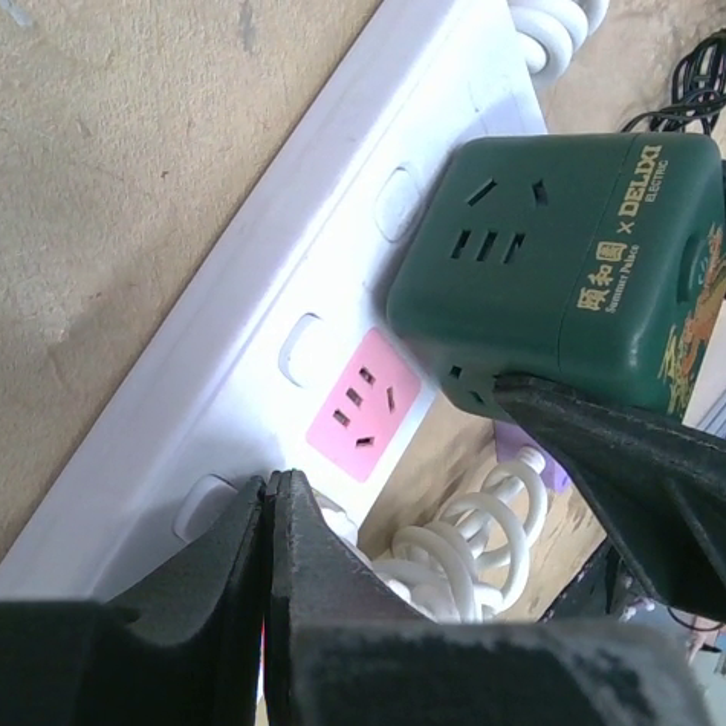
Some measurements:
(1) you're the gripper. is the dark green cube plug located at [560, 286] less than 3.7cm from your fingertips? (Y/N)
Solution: N
